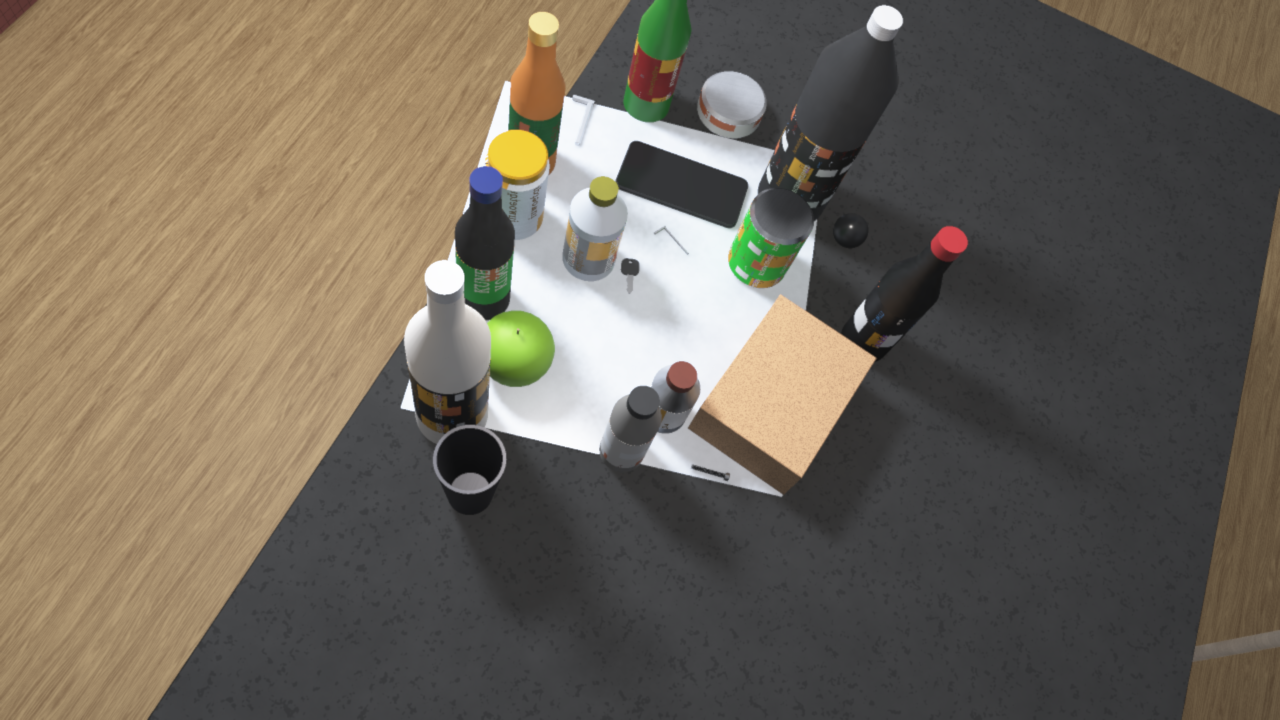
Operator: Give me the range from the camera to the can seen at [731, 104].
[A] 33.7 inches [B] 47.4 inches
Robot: [B]
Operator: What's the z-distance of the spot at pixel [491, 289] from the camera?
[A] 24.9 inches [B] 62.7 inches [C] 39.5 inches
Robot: [C]
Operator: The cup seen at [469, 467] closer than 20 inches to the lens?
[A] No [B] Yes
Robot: [A]
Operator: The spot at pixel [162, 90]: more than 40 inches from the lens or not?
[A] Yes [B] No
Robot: [A]
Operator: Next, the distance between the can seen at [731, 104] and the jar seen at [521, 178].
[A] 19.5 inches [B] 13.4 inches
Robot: [B]
